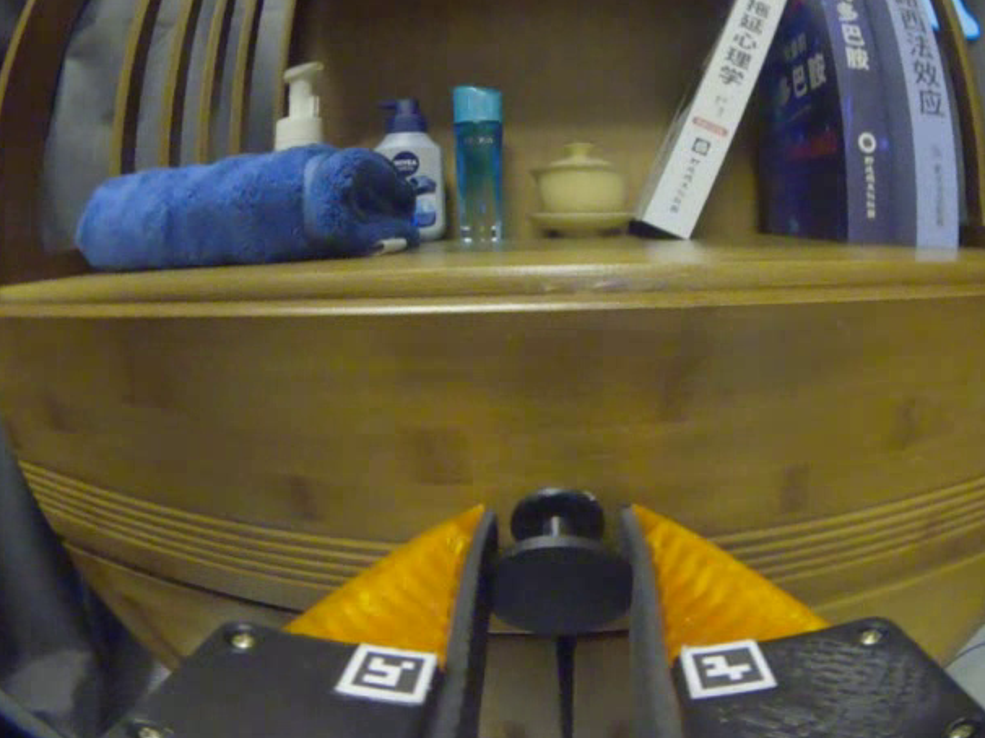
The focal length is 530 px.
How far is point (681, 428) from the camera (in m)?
0.139
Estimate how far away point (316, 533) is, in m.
0.141
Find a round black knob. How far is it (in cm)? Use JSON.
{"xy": [561, 573], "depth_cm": 11.1}
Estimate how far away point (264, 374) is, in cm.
13.2
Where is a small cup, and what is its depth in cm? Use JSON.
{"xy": [576, 182], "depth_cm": 38.4}
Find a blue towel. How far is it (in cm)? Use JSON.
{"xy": [301, 204], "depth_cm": 20.6}
